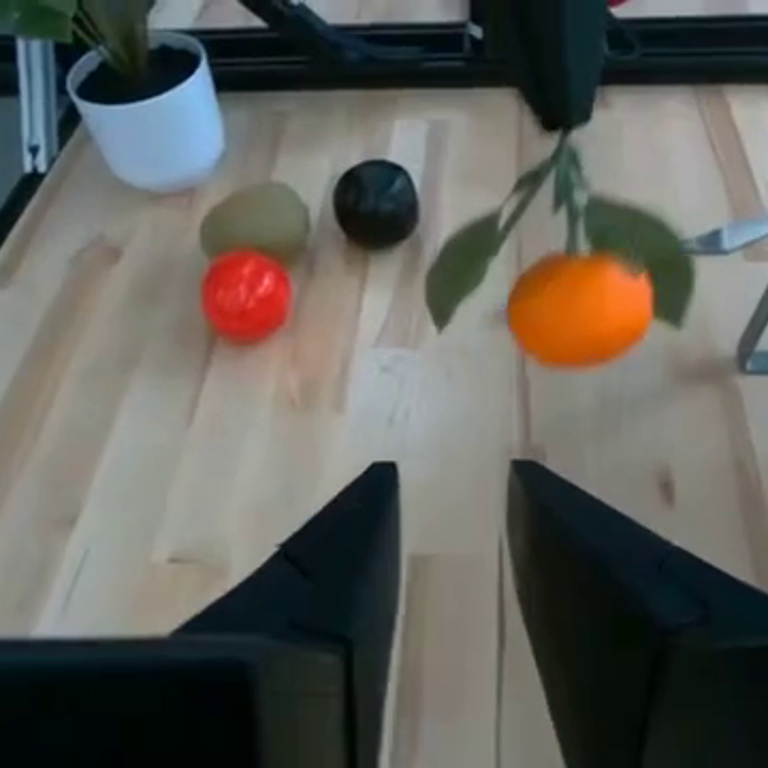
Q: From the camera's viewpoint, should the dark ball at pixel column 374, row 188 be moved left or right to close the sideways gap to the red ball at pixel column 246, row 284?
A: left
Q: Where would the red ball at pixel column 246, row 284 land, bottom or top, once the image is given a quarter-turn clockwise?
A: top
